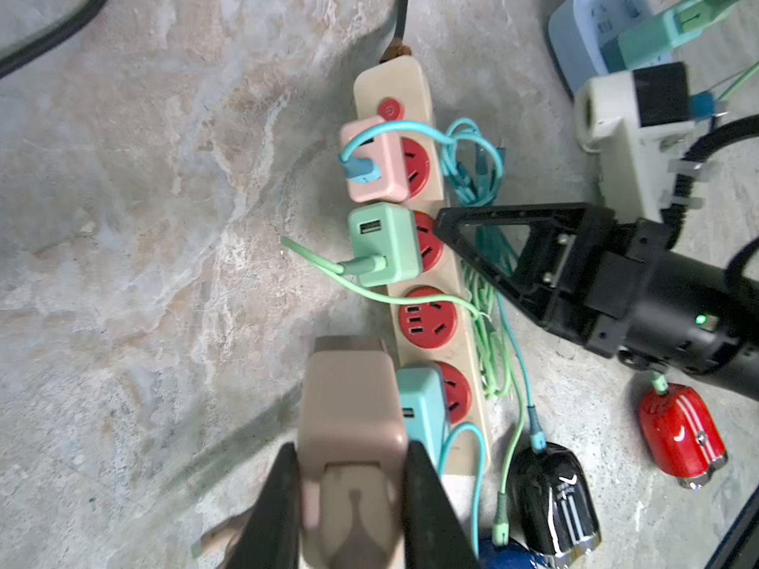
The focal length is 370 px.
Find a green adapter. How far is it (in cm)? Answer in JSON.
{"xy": [382, 226], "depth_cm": 20.2}
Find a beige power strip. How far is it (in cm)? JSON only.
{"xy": [397, 79], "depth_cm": 22.7}
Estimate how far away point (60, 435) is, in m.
0.203
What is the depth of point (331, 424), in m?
0.085
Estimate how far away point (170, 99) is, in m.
0.232
